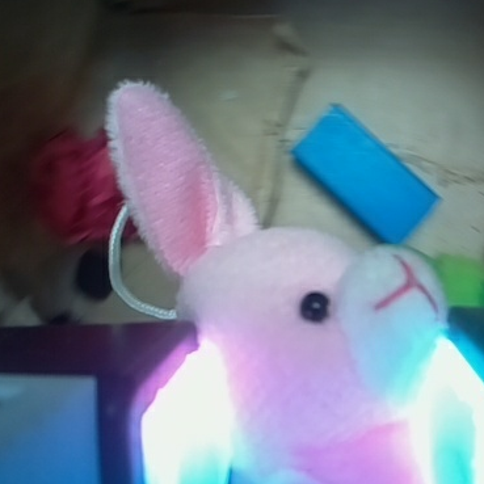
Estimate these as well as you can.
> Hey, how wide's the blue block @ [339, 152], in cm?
About 3.0 centimetres.
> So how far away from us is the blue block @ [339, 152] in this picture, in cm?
About 18.7 centimetres.
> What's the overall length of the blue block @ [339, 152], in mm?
About 61 millimetres.
